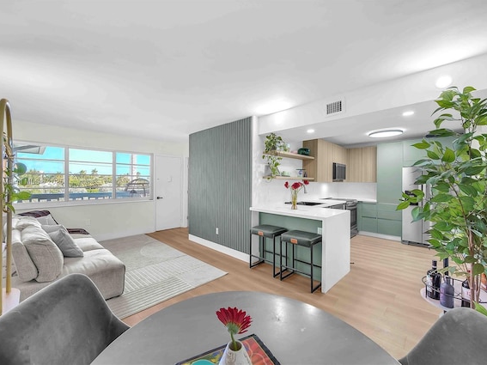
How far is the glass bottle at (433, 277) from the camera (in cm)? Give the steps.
Edge pixels: (434, 260), (432, 299)
True size: about 27.3 cm
Apparent size = sqrt((434 - 432)^2 + (299 - 260)^2) = 39 px
Focal length: about 220 px
Depth = focal length * true size / apparent size = 220 * 27.3 / 39 = 154.0 cm
